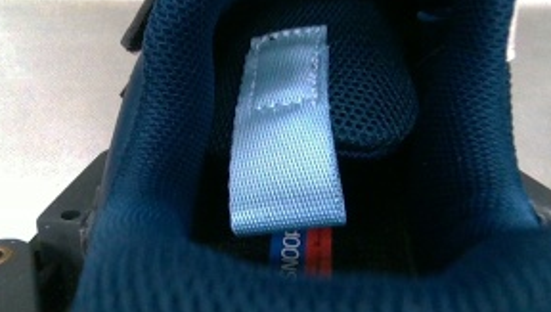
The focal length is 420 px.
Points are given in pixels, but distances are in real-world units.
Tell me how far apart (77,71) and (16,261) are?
0.122 meters

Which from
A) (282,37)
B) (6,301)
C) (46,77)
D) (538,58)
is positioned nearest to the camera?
(6,301)

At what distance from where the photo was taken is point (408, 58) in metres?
0.084

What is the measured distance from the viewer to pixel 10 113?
0.524 feet

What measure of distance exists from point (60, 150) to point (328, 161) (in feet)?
0.400

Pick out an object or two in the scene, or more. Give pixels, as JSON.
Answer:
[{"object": "dark blue padded collar", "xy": [351, 299]}]

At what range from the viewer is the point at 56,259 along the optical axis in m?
0.079

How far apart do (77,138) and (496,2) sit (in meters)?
0.144

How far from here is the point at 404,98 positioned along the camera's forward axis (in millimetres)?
78

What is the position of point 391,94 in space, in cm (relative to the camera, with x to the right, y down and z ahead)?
(2.1, -1.1, 7.7)

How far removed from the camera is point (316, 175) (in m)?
0.070

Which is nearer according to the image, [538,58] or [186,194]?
[186,194]

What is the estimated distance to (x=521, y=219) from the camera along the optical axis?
6.8 cm

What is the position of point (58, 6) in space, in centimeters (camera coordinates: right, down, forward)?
(-10.6, -7.3, 19.6)

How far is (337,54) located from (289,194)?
0.030 m

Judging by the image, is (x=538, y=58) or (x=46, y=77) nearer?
(x=46, y=77)

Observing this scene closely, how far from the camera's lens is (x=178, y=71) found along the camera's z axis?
0.068 metres

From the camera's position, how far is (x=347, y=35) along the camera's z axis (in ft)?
0.271
